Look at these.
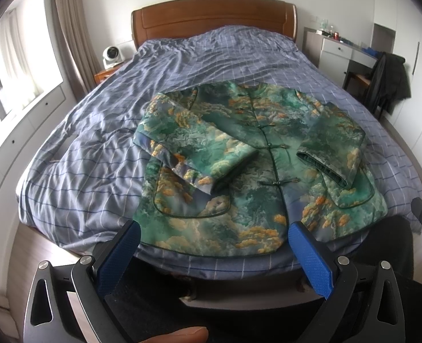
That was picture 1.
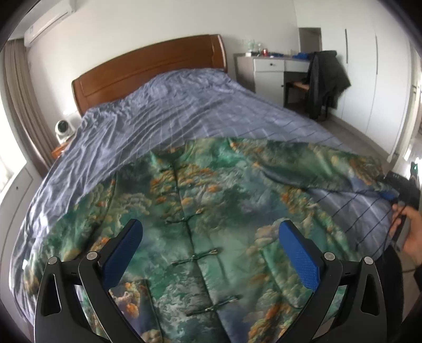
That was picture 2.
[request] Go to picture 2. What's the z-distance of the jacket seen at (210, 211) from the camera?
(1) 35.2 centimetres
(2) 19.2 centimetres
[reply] (1)
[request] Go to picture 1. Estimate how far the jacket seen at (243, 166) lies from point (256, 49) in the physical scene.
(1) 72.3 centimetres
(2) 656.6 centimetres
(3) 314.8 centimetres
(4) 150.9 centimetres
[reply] (4)
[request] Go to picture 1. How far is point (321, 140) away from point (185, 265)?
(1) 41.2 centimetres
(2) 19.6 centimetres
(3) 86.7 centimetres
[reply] (1)
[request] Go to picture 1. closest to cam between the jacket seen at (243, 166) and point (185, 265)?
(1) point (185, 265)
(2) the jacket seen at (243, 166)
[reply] (1)
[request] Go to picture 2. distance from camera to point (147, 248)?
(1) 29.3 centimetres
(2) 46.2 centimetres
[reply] (1)
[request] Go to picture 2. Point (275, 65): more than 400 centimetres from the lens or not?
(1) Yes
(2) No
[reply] (2)
